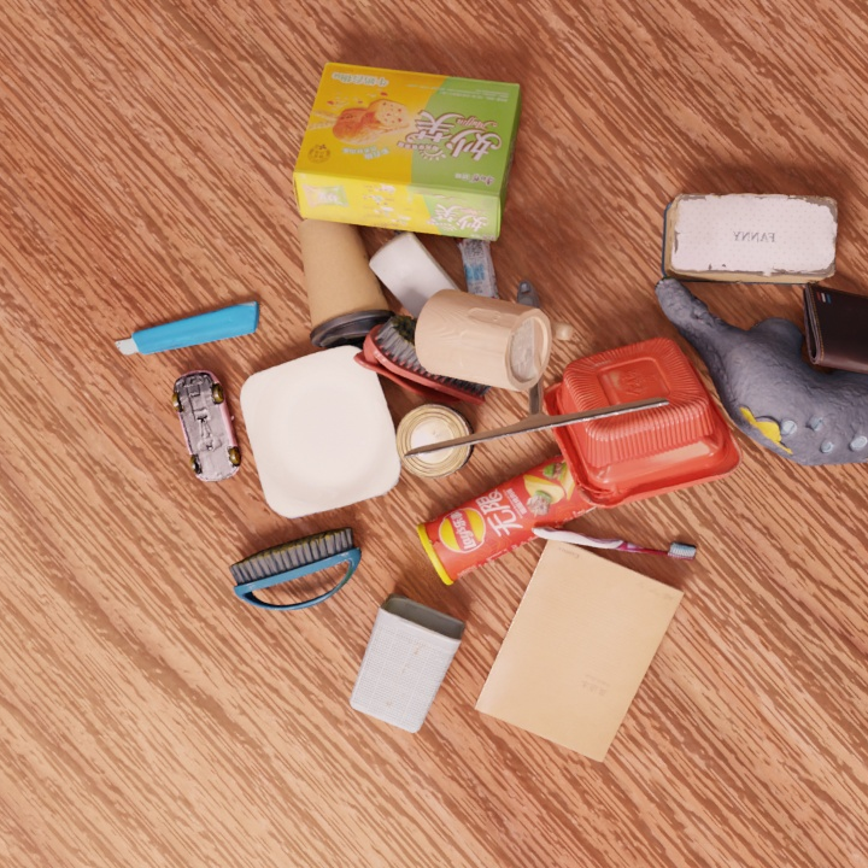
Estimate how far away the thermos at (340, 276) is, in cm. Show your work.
Edges: (341, 223), (355, 345)
Actual span across the view ≈ 12.9 cm
Span in the image = sqrt((355 - 341)^2 + (345 - 223)^2) = 123 px
Focal length ≈ 1110 px
Depth = focal length * actual span / span in the image = 1110 * 12.9 / 123 = 116.4 cm
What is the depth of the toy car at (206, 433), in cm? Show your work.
Edges: (190, 372), (224, 480)
Actual span across the view ≈ 12.3 cm
Span in the image = sqrt((224 - 190)^2 + (480 - 372)^2) = 113 px
Depth = focal length * actual span / span in the image = 1110 * 12.3 / 113 = 120.8 cm
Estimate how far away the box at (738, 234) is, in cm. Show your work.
Edges: (663, 234), (837, 238)
Actual span across the view ≈ 17.9 cm
Span in the image = sqrt((837 - 663)^2 + (238 - 234)^2) = 174 px
Depth = focal length * actual span / span in the image = 1110 * 17.9 / 174 = 114.2 cm
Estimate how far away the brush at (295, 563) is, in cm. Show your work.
Edges: (235, 594), (361, 555)
Actual span across the view ≈ 14.0 cm
Span in the image = sqrt((361 - 235)^2 + (594 - 555)^2) = 132 px
Depth = focal length * actual span / span in the image = 1110 * 14.0 / 132 = 117.7 cm
